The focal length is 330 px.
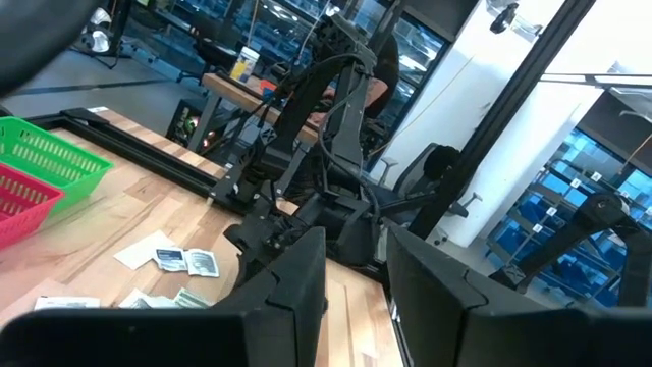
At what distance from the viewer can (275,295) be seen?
0.062 metres

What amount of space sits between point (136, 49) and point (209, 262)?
14.433ft

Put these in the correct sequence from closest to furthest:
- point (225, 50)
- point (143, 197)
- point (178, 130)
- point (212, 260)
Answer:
point (212, 260) < point (143, 197) < point (178, 130) < point (225, 50)

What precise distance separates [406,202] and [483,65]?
3780mm

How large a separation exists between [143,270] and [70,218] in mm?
126

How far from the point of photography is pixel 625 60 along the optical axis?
300.8cm

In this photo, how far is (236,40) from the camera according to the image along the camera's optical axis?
3.853 m

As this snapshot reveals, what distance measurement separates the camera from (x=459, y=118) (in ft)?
12.948

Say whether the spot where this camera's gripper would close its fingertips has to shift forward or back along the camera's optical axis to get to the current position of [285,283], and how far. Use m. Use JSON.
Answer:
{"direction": "back", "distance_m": 0.043}

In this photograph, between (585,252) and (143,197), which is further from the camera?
(585,252)

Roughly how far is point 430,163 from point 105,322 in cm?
283.8

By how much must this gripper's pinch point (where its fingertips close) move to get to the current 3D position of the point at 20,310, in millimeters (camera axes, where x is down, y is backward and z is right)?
(99, -203, -304)

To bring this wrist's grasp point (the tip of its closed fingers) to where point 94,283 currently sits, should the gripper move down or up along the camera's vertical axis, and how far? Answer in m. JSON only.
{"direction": "down", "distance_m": 0.093}

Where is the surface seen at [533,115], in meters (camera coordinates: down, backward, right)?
(-0.768, -3.549, 2.226)

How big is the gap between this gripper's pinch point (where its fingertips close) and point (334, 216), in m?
0.309

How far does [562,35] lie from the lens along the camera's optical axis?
1.848ft

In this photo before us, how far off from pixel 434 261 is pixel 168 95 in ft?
14.031

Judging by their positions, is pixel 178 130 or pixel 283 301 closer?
pixel 283 301

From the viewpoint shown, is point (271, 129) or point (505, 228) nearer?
point (271, 129)

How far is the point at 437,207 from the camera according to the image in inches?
26.38

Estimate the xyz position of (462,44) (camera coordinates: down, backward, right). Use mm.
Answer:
(-1686, -3889, 1588)

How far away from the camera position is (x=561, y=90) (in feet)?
11.400

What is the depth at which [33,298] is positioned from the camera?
1.075ft

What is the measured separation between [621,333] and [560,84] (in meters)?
4.321

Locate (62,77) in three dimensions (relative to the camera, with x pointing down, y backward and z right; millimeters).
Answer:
(-927, -2786, -2267)

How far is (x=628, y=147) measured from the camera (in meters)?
3.869

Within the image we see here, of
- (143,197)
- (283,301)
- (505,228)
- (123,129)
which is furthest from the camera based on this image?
(505,228)
